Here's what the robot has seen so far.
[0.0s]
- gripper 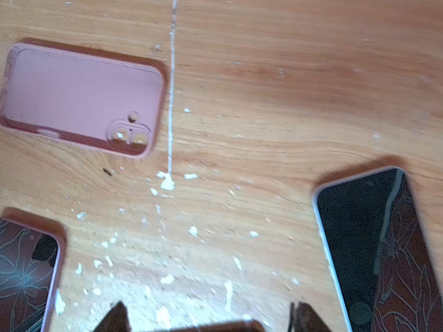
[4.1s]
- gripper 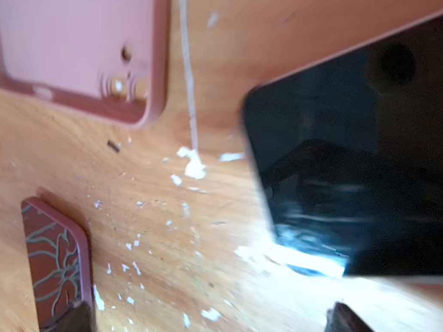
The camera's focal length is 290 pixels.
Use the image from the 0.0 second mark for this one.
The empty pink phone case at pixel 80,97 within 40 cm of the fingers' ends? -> Yes.
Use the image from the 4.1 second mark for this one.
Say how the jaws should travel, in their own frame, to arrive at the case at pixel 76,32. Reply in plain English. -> Go 7.1 cm to the left, 7.3 cm up and 10.8 cm forward.
